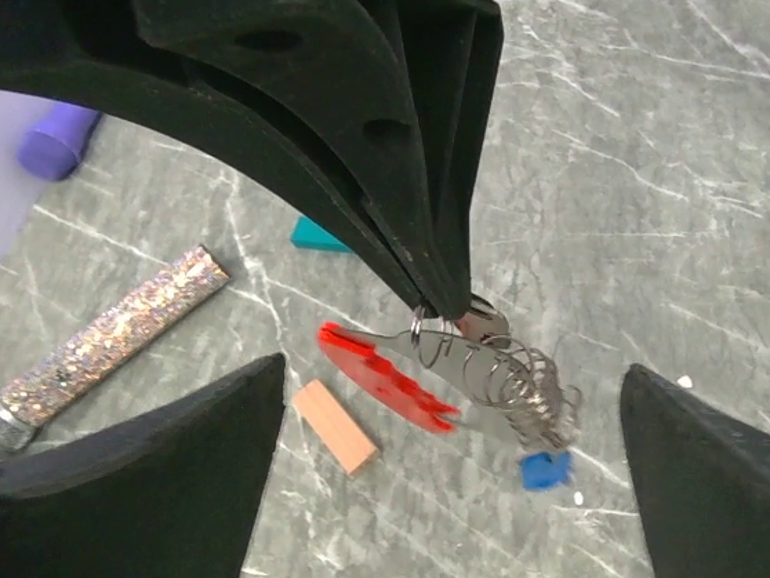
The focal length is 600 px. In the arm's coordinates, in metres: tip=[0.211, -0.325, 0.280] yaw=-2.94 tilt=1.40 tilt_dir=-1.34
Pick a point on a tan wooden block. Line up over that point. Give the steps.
Tan wooden block: pixel (337, 429)
Spot straight below the gripper: (451, 372)
Error right in the image ≈ -0.142 m
Error up in the image ≈ 0.069 m (measured parallel to the ground, though from here the point appears below the landing spot)
Image right, in the arm's axes = (cos(yaw), sin(yaw)) = (cos(-2.94), sin(-2.94)) = (-0.980, -0.200)
Image up, in the arm's axes = (-sin(yaw), cos(yaw)) = (0.200, -0.980)
Move = error right · image right + error up · image up = -0.142 · (-0.980, -0.200) + 0.069 · (0.200, -0.980) = (0.153, -0.039) m
Target = tip + move = (0.211, -0.325) + (0.153, -0.039) = (0.364, -0.364) m
Distance to move = √(0.153² + (-0.039)²) = 0.158 m
Lined up before the move (within 0.02 m)? 0.158 ≥ 0.02, so no
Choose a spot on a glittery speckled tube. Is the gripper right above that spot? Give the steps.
Glittery speckled tube: pixel (44, 389)
Spot straight below the gripper: (451, 372)
Error right in the image ≈ -0.374 m
Error up in the image ≈ 0.103 m (measured parallel to the ground, though from here the point appears below the landing spot)
Image right, in the arm's axes = (cos(yaw), sin(yaw)) = (cos(-2.94), sin(-2.94)) = (-0.980, -0.200)
Image up, in the arm's axes = (-sin(yaw), cos(yaw)) = (0.200, -0.980)
Move = error right · image right + error up · image up = -0.374 · (-0.980, -0.200) + 0.103 · (0.200, -0.980) = (0.387, -0.026) m
Target = tip + move = (0.211, -0.325) + (0.387, -0.026) = (0.598, -0.351) m
Distance to move = √(0.387² + (-0.026)²) = 0.388 m
Lined up (within 0.02 m)? 0.388 ≥ 0.02, so no
